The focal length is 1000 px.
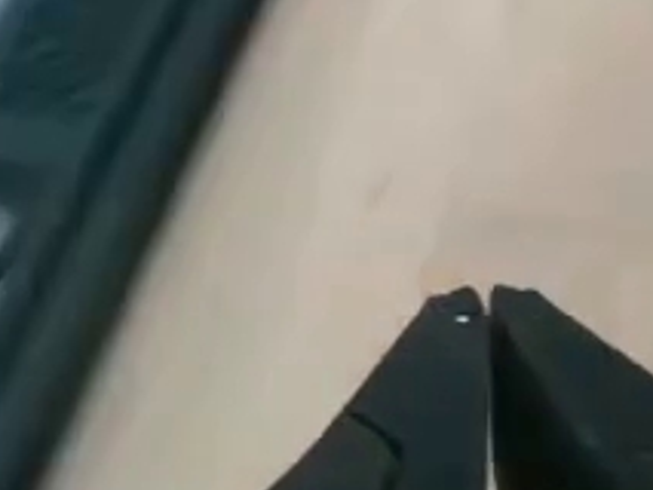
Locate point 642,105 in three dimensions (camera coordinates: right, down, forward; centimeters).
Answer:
(6.6, -2.9, 20.4)

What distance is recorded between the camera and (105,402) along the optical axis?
0.209m

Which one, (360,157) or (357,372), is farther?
(360,157)

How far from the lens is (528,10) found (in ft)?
0.728

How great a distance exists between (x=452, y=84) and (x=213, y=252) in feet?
0.211

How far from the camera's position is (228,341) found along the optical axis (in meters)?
0.207

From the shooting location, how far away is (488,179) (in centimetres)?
20.6

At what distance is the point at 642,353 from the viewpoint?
0.182 metres

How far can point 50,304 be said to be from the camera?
205 millimetres

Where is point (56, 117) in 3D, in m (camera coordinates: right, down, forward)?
(-0.062, -0.030, 0.231)

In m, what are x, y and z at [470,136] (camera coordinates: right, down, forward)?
(0.031, -0.024, 0.212)

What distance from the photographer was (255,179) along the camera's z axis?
223mm

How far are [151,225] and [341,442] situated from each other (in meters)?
0.158

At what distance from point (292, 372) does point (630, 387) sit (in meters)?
0.126

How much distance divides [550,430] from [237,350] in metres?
0.134

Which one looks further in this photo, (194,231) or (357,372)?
(194,231)

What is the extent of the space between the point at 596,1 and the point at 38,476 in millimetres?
155

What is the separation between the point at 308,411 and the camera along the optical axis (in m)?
0.196

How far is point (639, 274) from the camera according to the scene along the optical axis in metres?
0.188
